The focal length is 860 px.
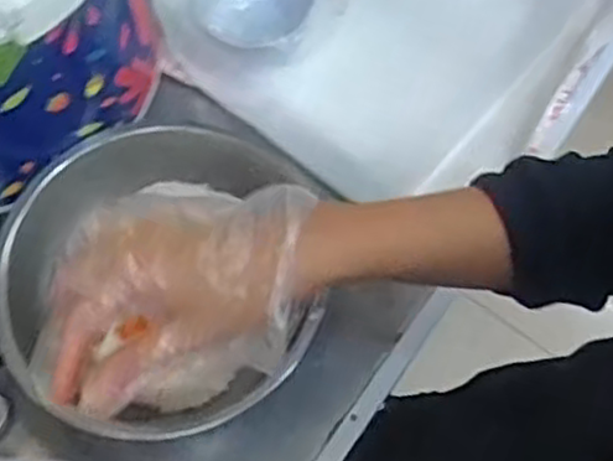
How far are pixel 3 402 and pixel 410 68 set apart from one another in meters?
0.370

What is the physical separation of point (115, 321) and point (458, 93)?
35.6cm

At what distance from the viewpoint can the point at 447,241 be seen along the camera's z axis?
0.427 meters

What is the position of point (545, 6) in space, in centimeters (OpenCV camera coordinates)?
(18.9, -17.7, 67.9)

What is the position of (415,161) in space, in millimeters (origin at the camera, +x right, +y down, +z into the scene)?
(78, -50, 622)

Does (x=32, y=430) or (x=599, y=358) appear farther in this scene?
(x=32, y=430)

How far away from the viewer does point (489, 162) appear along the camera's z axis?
2.048ft

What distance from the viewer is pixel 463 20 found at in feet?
2.208

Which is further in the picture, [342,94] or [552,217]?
[342,94]

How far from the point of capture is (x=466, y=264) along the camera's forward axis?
1.414 feet

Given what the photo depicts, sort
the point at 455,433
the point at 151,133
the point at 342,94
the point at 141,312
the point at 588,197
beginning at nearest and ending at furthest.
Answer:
the point at 141,312, the point at 588,197, the point at 455,433, the point at 151,133, the point at 342,94

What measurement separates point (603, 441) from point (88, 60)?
0.366 metres

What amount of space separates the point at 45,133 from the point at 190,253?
193 millimetres

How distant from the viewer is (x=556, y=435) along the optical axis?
1.618ft

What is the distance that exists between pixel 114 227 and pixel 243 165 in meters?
0.192

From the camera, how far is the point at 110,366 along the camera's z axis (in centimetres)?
40.9

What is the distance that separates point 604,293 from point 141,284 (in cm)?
24.2

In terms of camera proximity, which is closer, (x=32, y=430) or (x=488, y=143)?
(x=32, y=430)

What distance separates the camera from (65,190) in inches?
23.27

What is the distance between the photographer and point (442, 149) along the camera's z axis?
2.056ft

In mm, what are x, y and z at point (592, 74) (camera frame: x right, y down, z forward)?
(213, -117, 644)

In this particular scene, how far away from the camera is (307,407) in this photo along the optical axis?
0.544 metres

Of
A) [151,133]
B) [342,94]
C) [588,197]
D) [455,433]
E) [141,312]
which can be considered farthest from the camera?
[342,94]
